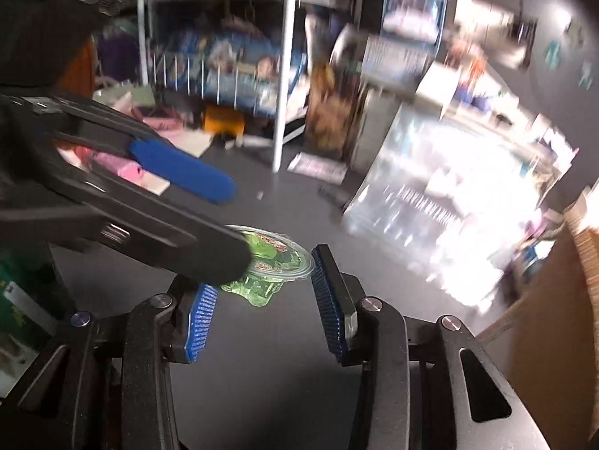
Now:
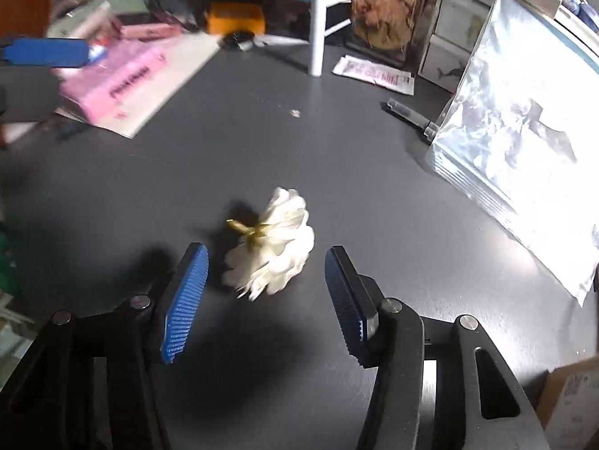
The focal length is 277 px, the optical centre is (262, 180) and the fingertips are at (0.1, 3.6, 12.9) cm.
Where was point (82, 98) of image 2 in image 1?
[117, 168]
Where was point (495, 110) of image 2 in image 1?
[392, 188]
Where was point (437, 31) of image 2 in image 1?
[362, 136]
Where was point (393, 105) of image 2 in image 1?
[325, 190]
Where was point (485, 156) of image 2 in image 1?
[383, 220]
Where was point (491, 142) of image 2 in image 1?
[388, 210]
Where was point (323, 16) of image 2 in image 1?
[281, 131]
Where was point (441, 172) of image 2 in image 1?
[352, 233]
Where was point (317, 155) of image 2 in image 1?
[271, 222]
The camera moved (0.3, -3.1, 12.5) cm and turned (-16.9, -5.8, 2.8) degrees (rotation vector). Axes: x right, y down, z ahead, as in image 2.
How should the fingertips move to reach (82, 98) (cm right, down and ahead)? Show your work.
In image 1: (117, 168)
Lens distortion: too large to triangulate
Depth ~ 20.8 cm
Right of the camera ~ -16.7 cm
Down from the camera ~ -7.6 cm
From the fingertips = (right, down, depth) - fingertips = (-16.7, -7.6, 20.8) - (0.1, 3.6, 12.9) = (-16.8, -11.2, 7.9) cm
Would closing now pinch that exact spot? no
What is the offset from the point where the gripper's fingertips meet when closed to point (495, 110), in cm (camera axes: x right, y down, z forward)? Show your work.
In image 1: (392, 188)
Lens distortion: too large to triangulate
Depth ~ 15.0 cm
Right of the camera ~ 17.8 cm
Down from the camera ~ -5.4 cm
From the fingertips = (right, down, depth) - fingertips = (17.8, -5.4, 15.0) - (0.1, 3.6, 12.9) = (17.7, -9.0, 2.1) cm
Would closing now pinch that exact spot? no
